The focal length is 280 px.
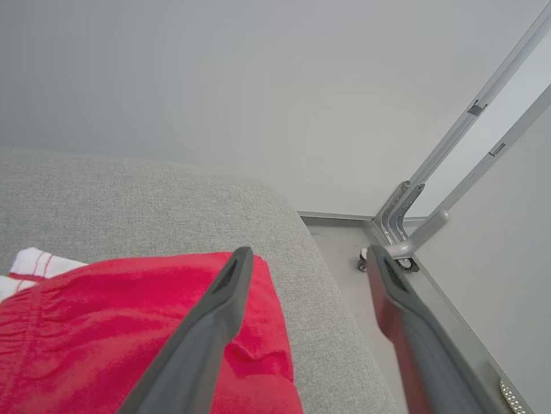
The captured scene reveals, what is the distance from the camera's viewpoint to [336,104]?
1.727ft

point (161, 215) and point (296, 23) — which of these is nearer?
point (161, 215)

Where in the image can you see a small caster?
[362,265]

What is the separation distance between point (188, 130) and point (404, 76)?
406 mm

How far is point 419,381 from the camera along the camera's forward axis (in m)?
0.06

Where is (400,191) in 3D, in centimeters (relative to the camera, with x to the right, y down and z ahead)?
(33.6, -4.3, 73.1)

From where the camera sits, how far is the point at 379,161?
0.65 m

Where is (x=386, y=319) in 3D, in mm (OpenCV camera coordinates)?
(32, 33, 80)

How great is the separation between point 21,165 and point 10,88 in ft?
0.88

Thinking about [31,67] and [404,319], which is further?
[31,67]

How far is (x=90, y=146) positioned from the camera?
0.50m

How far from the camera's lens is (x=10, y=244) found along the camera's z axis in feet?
0.62

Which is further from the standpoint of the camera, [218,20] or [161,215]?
[218,20]

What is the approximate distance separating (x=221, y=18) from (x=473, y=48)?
1.489 ft

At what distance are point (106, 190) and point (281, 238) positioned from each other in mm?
154

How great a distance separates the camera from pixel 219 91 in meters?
0.47

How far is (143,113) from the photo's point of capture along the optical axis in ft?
1.55

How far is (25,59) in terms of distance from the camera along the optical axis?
386 mm
